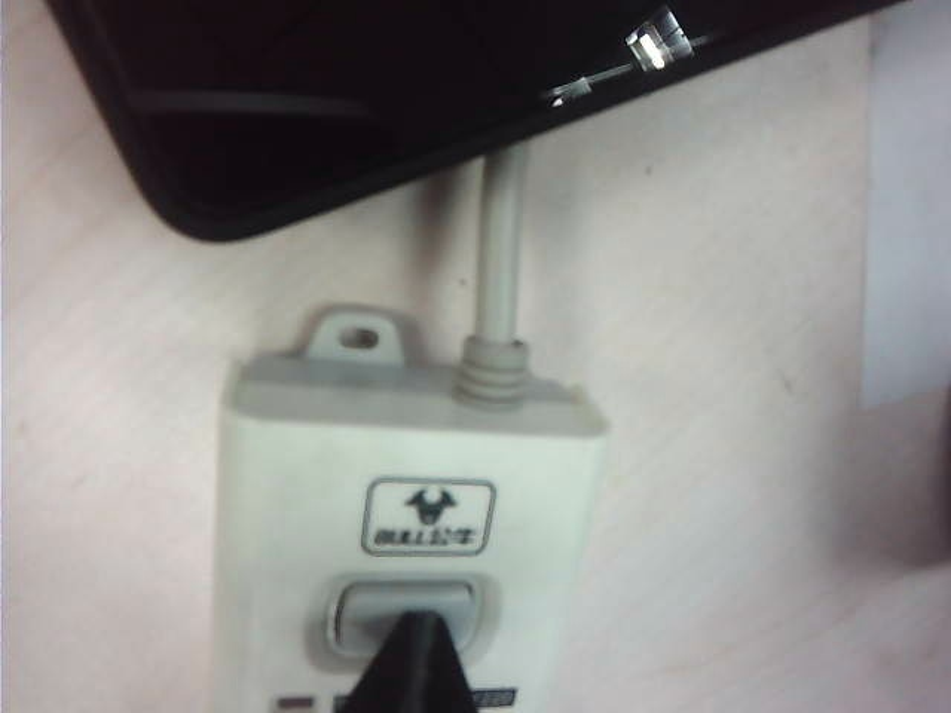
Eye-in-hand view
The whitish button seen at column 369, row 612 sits 1.0 centimeters from the gripper's fingertips.
